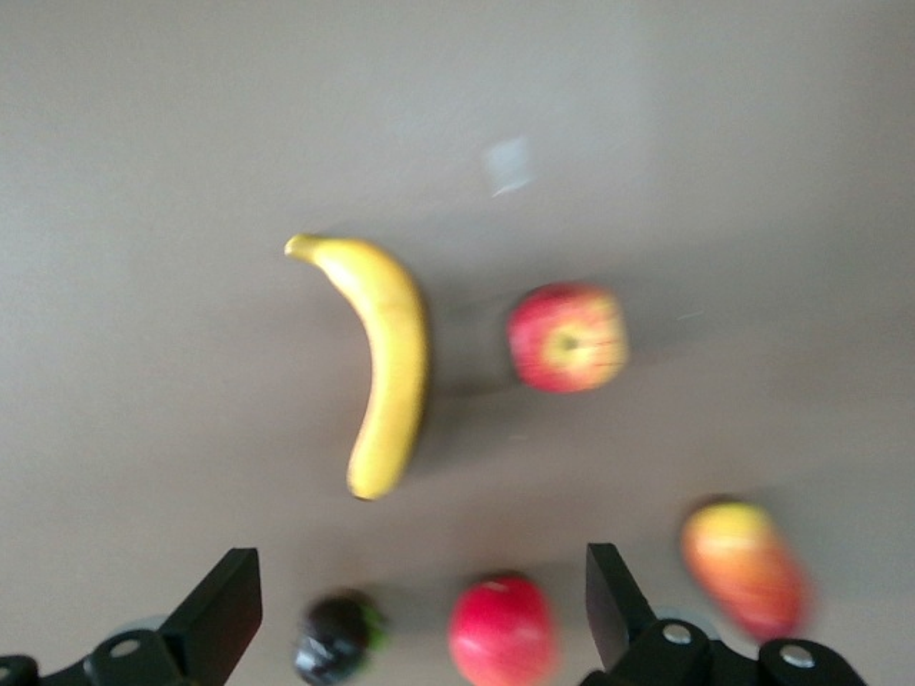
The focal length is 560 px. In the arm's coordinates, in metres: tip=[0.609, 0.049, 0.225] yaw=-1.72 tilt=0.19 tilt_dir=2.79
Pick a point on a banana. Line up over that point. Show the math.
Banana: pixel (383, 359)
Spot straight below the gripper: (459, 347)
Gap right in the image ≈ -0.049 m
Gap up in the image ≈ 0.001 m
Image right, in the arm's axes = (cos(yaw), sin(yaw)) = (cos(-1.72), sin(-1.72)) = (-0.149, -0.989)
Image up, in the arm's axes = (-sin(yaw), cos(yaw)) = (0.989, -0.149)
Move = gap right × image right + gap up × image up = -0.049 × (-0.149, -0.989) + 0.001 × (0.989, -0.149) = (0.008, 0.048) m
Target = tip + move = (0.609, 0.049) + (0.008, 0.048) = (0.617, 0.097) m
Length of the move = √(0.008² + 0.048²) = 0.049 m
Lined up to begin with (within 0.02 m)? 0.049 ≥ 0.02, so no
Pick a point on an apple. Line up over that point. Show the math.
Apple: pixel (568, 337)
Spot straight below the gripper: (459, 347)
Gap right in the image ≈ 0.067 m
Gap up in the image ≈ 0.021 m
Image right, in the arm's axes = (cos(yaw), sin(yaw)) = (cos(-1.72), sin(-1.72)) = (-0.149, -0.989)
Image up, in the arm's axes = (-sin(yaw), cos(yaw)) = (0.989, -0.149)
Move = gap right × image right + gap up × image up = 0.067 × (-0.149, -0.989) + 0.021 × (0.989, -0.149) = (0.011, -0.069) m
Target = tip + move = (0.609, 0.049) + (0.011, -0.069) = (0.620, -0.020) m
Length of the move = √(0.011² + (-0.069)²) = 0.070 m
Lined up to begin with (within 0.02 m)? 0.070 ≥ 0.02, so no
